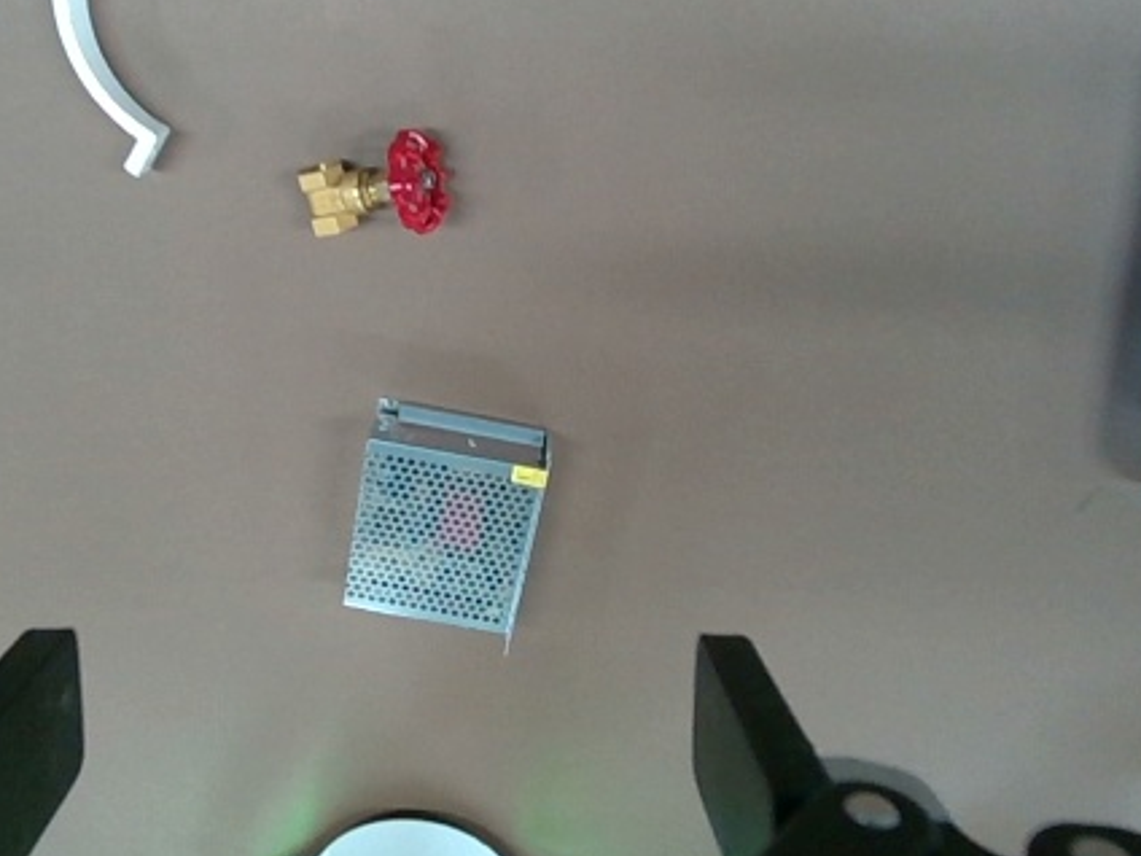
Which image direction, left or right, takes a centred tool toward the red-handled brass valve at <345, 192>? left
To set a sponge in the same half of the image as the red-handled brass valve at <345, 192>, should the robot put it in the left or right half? left
